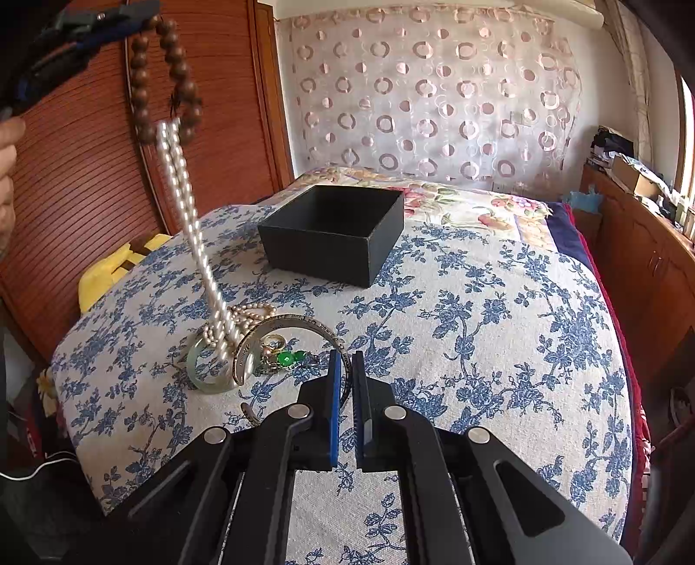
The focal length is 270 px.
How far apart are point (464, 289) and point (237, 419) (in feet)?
0.761

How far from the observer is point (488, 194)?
44.41 inches

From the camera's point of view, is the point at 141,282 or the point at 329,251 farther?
the point at 141,282

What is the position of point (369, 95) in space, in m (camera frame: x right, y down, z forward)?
(0.179, -1.512, 1.636)

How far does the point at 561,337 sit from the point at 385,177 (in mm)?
1353

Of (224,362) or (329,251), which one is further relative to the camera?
(329,251)

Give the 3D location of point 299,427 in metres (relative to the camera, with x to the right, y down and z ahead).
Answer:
(-0.014, 0.040, 0.072)

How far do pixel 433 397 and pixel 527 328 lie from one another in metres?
0.115

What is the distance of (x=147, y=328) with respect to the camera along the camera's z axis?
24.5 cm

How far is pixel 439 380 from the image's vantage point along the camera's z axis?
0.178 metres

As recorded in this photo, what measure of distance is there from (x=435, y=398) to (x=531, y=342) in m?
0.105

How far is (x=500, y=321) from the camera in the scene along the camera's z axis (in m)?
0.211

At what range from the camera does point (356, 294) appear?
0.257 metres

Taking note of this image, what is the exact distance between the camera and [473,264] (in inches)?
10.89

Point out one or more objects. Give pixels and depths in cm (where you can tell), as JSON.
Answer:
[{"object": "blue-flowered bedspread", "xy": [478, 313], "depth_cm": 22.2}, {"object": "wooden wardrobe", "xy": [87, 173]}, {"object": "open black box", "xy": [332, 232]}, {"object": "ring", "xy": [274, 343]}, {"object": "white pearl necklace", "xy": [185, 195]}, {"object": "silver bangle", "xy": [313, 324]}]

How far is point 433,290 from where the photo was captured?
0.251 metres

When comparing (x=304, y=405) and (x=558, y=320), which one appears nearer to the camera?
(x=304, y=405)

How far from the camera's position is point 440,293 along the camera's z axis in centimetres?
24.8
